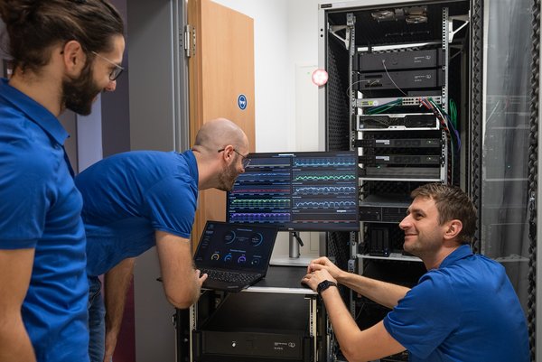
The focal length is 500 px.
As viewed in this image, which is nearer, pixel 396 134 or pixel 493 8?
pixel 493 8

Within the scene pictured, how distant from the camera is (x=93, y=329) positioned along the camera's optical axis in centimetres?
170

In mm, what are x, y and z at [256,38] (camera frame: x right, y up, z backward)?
(-102, 977, -3414)

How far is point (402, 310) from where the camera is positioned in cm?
139

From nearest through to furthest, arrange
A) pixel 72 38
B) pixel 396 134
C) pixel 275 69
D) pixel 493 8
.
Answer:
pixel 72 38 < pixel 493 8 < pixel 396 134 < pixel 275 69

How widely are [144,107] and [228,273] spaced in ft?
2.82

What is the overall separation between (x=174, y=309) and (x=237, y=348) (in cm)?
47

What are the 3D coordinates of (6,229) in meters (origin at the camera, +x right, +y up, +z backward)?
(-0.43, -0.08, -0.82)

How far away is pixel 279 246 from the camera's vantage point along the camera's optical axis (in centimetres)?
363

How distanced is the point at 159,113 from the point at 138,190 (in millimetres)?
843

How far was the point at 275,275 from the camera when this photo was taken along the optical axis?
221 cm

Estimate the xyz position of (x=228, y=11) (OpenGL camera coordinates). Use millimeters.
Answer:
(-212, 840, -2465)

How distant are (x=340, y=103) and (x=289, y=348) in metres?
1.43

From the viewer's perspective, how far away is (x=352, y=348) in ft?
4.95

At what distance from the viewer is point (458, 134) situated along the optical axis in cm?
271

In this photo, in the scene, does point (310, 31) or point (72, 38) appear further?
point (310, 31)

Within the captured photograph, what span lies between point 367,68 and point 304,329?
4.61 feet

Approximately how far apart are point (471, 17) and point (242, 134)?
1214 mm

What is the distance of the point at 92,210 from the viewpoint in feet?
4.90

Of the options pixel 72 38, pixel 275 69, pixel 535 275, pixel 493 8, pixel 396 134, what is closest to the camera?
pixel 72 38

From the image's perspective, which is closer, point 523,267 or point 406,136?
point 523,267

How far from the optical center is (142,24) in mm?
2248

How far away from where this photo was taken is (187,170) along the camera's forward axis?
162 cm
